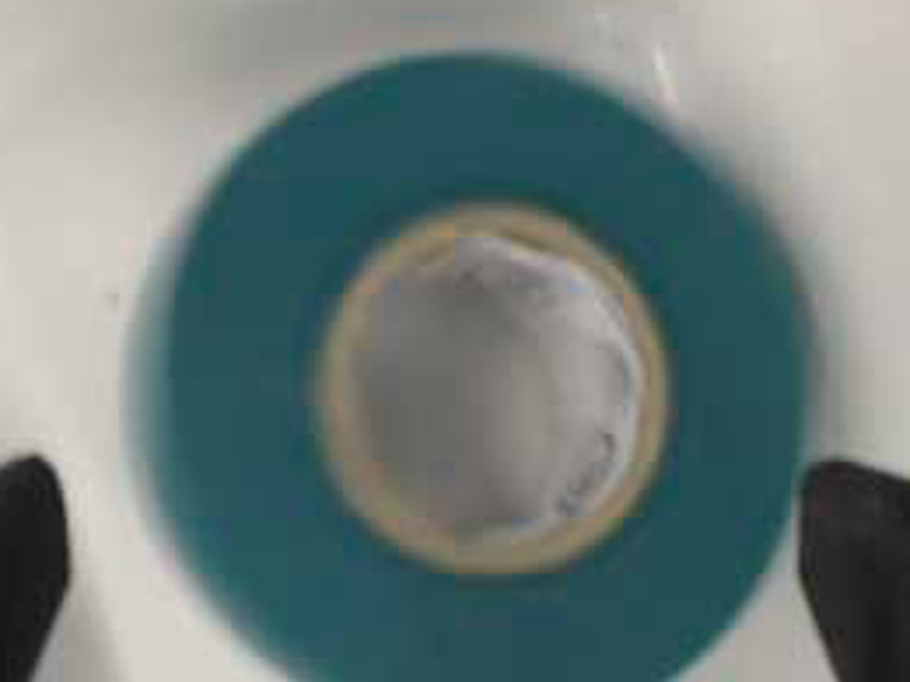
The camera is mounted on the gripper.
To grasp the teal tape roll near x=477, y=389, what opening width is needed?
70 mm

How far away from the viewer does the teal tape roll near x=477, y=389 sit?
257 mm

